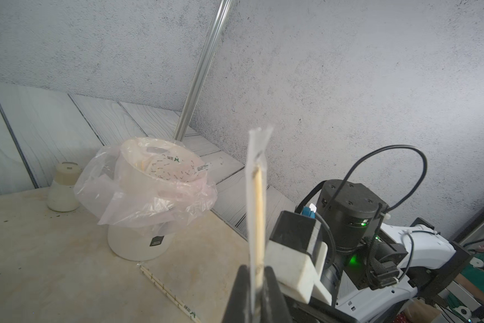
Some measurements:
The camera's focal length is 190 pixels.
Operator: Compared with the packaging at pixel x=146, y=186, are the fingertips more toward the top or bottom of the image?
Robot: bottom
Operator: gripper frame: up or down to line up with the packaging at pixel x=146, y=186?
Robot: down
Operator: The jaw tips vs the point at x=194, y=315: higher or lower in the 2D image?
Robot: higher
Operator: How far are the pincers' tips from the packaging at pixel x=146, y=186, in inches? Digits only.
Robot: 13.3
